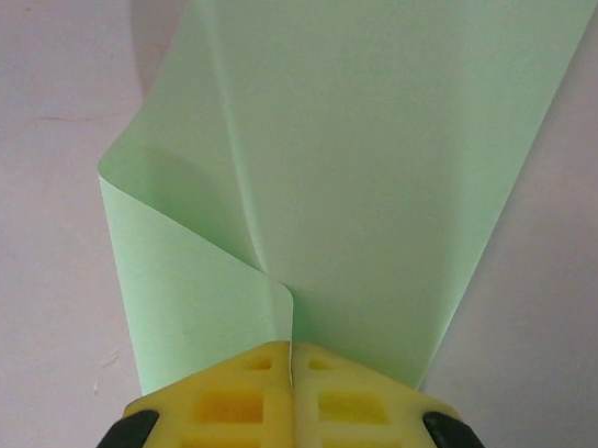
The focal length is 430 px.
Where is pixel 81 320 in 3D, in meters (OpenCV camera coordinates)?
(-0.065, 0.029, 0.127)

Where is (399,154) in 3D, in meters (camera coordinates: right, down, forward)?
(0.022, -0.015, 0.093)

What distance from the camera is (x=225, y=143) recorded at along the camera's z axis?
11.0cm

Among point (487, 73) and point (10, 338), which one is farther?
point (10, 338)

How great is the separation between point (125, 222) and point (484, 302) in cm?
9.4

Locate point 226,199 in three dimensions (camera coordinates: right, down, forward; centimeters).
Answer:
(-1.8, -0.6, 10.8)

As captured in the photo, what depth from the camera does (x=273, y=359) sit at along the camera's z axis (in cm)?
8.3

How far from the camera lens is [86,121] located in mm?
133

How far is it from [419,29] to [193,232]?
2.84 inches

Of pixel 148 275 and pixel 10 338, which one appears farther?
pixel 10 338

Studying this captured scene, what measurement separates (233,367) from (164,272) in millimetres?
44

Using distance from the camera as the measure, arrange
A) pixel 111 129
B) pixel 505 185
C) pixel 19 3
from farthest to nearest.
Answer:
pixel 19 3 → pixel 111 129 → pixel 505 185

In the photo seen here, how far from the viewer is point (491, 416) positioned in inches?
3.23

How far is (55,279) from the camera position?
0.133 metres

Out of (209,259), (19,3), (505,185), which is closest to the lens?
(505,185)

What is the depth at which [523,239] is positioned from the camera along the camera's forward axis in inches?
3.24

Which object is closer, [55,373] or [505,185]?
[505,185]

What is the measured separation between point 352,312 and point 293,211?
2.6cm

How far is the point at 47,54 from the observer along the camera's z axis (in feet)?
0.473

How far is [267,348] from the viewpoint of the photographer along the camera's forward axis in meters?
0.087

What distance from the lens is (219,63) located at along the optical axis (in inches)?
4.48
